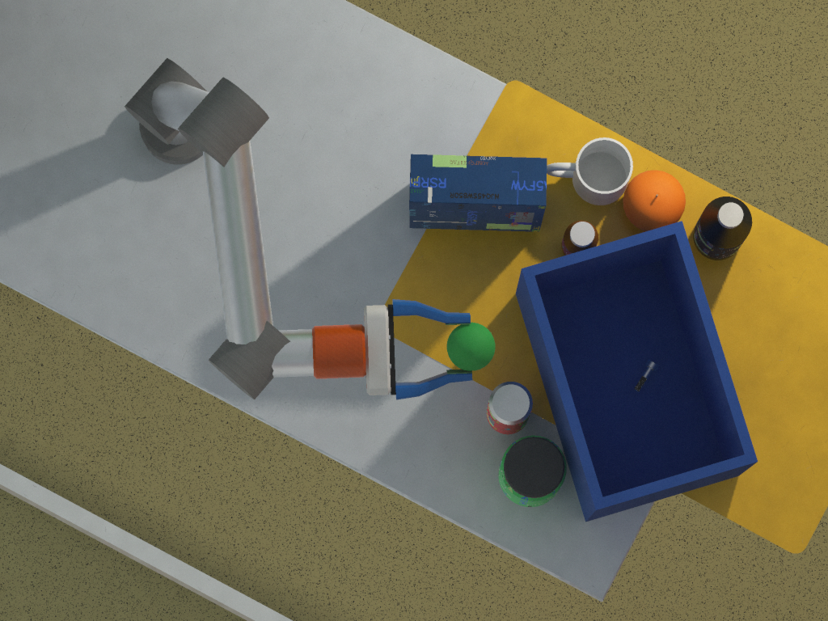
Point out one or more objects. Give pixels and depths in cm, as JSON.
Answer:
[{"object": "mug", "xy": [597, 171], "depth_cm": 396.4}, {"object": "can", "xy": [509, 407], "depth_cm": 379.5}]

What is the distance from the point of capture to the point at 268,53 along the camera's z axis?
398.9 cm

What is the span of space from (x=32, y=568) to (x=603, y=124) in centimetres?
111.6

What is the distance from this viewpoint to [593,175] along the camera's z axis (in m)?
3.964

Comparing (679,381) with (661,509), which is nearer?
(679,381)

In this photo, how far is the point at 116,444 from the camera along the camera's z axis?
4818mm

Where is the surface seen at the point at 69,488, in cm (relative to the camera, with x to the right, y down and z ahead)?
(-52.9, 27.3, 481.0)

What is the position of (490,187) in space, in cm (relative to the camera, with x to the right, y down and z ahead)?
(9.2, -14.8, 376.2)

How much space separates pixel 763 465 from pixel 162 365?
76.2 centimetres

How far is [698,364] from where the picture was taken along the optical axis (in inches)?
153.03

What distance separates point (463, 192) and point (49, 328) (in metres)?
1.258

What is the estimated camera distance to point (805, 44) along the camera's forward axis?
4900mm

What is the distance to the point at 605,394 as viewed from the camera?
392.9cm

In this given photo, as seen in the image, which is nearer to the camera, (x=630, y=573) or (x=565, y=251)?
(x=565, y=251)

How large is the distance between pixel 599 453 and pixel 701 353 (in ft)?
0.645

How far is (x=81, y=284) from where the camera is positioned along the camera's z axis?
12.961ft

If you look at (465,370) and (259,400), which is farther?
(259,400)

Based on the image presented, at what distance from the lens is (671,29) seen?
490.3cm
